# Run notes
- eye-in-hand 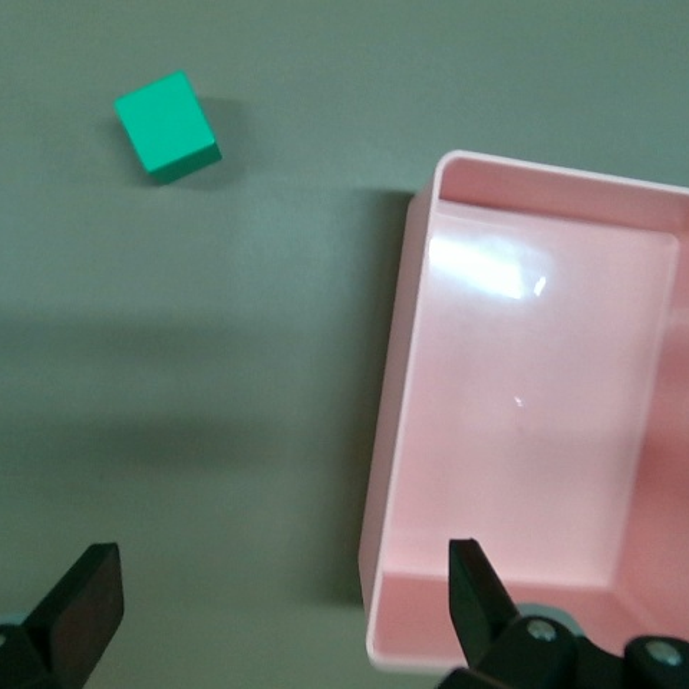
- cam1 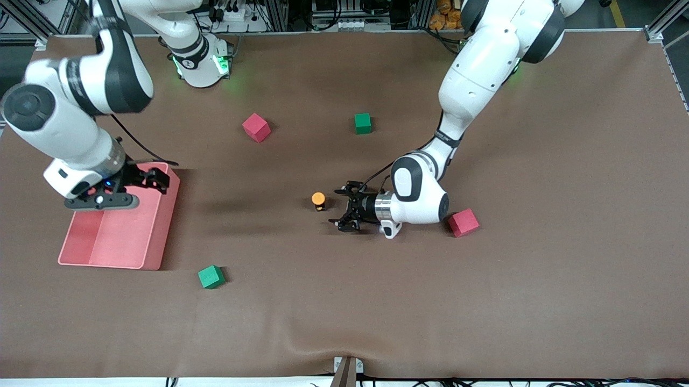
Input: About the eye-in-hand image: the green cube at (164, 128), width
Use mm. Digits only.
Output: 50
